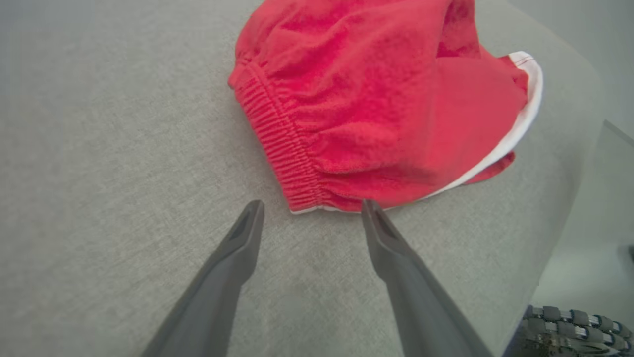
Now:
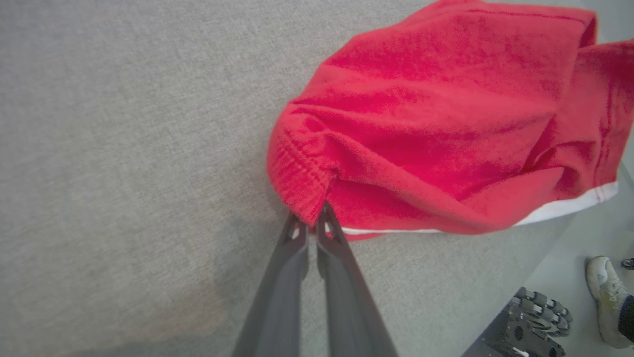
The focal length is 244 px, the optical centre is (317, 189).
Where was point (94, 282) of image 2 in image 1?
out of view
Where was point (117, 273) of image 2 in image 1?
out of view
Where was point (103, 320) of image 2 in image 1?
out of view
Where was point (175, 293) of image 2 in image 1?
out of view
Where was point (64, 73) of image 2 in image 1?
out of view
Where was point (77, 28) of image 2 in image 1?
out of view
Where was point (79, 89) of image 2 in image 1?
out of view
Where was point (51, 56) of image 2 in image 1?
out of view
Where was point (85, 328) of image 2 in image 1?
out of view
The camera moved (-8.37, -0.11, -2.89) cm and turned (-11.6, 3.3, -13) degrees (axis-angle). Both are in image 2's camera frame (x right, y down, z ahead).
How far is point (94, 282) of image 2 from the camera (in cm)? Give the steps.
In image 1: out of view, so can't triangulate
Depth by eye ≈ 9.7 cm
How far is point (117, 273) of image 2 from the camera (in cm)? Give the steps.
In image 1: out of view, so can't triangulate
Depth by eye ≈ 10.0 cm
